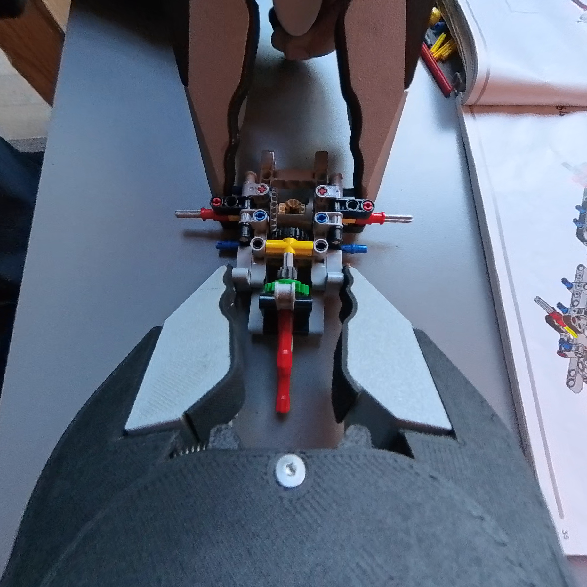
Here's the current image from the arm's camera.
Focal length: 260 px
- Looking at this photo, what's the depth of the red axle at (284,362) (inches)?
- roughly 4.9 in
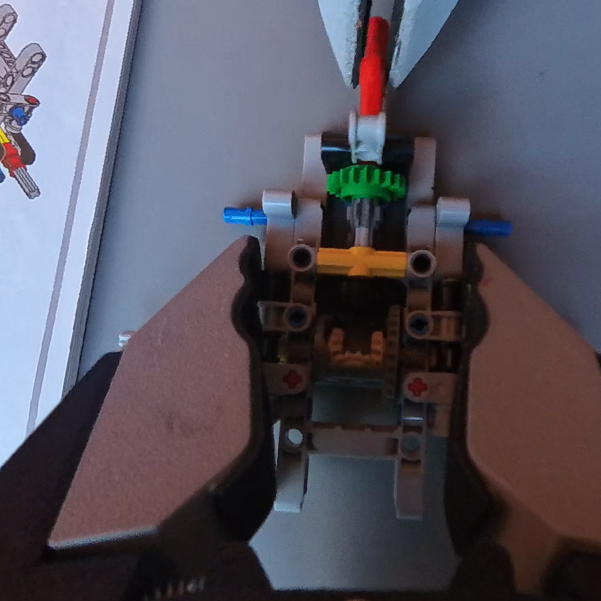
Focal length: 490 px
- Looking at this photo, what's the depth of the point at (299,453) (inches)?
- roughly 5.2 in
